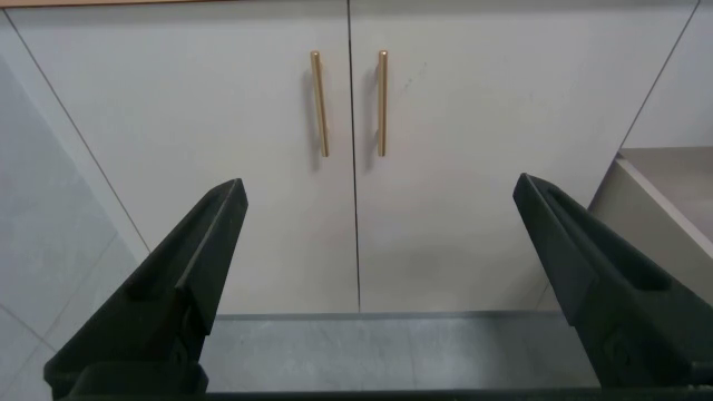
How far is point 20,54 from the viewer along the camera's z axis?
39.7 cm

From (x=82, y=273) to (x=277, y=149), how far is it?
0.359m

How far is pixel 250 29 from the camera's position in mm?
374

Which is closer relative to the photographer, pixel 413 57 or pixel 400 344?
pixel 413 57

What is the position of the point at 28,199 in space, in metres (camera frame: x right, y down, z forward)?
(-0.403, -0.006, 0.450)

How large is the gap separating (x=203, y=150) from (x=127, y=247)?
0.971ft

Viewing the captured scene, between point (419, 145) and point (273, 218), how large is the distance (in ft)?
0.793

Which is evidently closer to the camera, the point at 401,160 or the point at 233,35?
the point at 233,35

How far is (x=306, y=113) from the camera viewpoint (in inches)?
17.24

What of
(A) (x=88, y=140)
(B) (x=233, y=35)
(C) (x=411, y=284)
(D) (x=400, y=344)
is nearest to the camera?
(B) (x=233, y=35)

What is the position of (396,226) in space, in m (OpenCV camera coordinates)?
(0.064, 0.034, 0.566)

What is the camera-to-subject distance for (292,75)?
15.98 inches

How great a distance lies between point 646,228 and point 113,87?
74.1cm

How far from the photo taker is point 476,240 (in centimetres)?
59.3

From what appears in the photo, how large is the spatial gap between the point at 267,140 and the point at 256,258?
0.236 metres

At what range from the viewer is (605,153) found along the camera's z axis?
0.484 metres

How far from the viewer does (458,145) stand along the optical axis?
1.546ft

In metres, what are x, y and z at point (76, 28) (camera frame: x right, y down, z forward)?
(-0.286, -0.181, 0.375)

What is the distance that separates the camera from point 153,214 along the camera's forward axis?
1.794ft

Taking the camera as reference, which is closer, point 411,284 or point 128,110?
point 128,110

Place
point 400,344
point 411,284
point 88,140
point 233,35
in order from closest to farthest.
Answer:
point 233,35, point 88,140, point 411,284, point 400,344

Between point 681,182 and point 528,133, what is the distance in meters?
0.264

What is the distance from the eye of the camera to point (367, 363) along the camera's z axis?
2.613 ft
